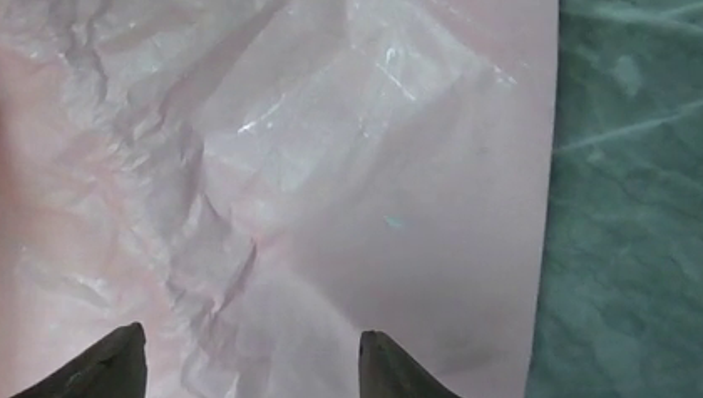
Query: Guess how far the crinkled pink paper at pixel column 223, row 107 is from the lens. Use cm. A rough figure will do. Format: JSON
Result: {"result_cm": 18}
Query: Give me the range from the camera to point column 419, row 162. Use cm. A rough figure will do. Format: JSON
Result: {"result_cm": 18}
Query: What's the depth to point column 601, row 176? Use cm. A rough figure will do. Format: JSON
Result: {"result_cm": 17}
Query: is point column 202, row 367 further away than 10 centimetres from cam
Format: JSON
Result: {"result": true}
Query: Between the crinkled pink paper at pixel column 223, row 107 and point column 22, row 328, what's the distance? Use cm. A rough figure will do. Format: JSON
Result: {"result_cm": 10}
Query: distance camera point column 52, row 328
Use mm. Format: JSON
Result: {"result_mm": 208}
